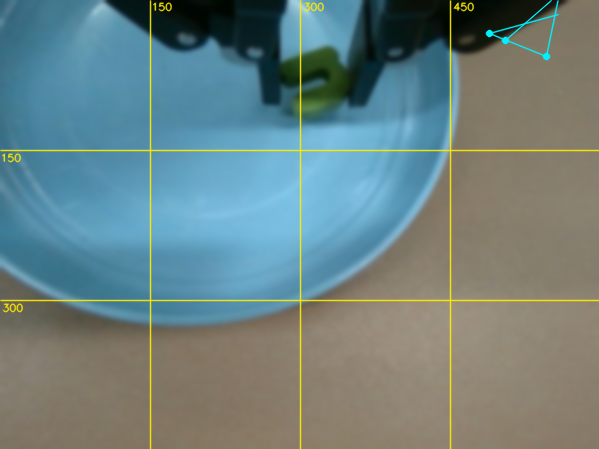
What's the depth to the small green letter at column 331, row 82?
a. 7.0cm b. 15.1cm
b.
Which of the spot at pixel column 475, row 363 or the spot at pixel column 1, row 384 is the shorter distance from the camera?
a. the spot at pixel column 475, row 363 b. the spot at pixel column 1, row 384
b.
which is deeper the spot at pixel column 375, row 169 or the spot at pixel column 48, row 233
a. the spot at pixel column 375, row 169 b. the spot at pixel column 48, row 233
a.
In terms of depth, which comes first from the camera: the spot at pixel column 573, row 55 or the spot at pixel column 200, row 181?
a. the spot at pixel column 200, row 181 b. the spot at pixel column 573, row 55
a.
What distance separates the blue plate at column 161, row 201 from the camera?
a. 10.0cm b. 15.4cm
b.
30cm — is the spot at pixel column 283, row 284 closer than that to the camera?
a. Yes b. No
a.
